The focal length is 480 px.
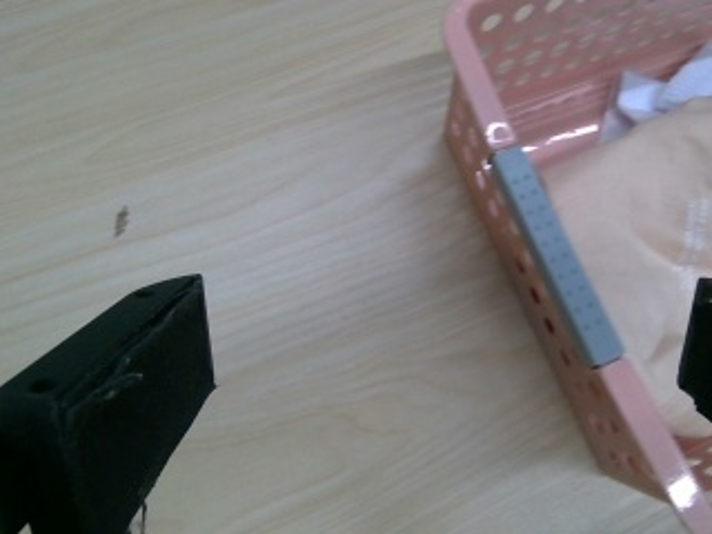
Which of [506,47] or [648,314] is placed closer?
[648,314]

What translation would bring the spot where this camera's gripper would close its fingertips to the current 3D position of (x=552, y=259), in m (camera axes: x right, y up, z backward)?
(0.043, 0.009, -0.040)

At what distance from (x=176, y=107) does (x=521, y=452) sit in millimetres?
248

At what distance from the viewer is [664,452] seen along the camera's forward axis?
13.4cm

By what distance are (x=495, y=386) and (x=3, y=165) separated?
27.1 cm

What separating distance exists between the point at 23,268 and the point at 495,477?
0.244 m

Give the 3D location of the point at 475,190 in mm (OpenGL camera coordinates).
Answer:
(60, 38, -236)

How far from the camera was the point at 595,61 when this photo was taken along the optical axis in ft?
0.799

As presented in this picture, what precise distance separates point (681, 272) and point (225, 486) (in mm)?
220

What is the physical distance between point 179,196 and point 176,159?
22mm

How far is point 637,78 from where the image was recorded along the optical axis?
0.245 meters

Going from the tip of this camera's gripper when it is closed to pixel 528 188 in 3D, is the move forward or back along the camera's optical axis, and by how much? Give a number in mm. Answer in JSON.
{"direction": "forward", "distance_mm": 46}

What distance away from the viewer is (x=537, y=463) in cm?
21.3

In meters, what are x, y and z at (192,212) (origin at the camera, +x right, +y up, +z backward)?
(-0.081, 0.027, -0.250)

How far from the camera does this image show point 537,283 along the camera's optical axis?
0.661 feet

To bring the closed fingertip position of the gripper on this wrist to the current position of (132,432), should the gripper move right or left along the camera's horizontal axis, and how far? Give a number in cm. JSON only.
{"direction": "left", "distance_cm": 5.1}

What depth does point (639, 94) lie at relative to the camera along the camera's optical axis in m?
0.242

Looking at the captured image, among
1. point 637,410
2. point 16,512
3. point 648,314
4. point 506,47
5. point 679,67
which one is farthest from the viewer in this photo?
point 679,67

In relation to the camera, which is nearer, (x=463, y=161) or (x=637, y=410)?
(x=637, y=410)

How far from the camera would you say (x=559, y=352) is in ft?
0.671

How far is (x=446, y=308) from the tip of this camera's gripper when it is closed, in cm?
12.5

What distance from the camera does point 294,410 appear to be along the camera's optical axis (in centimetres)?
22.3

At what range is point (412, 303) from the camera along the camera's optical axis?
234 millimetres

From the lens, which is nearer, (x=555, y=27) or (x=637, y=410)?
(x=637, y=410)

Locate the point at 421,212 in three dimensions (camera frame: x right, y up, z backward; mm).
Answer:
(34, 28, -246)

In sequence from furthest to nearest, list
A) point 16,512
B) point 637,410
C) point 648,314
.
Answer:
point 648,314 > point 637,410 > point 16,512
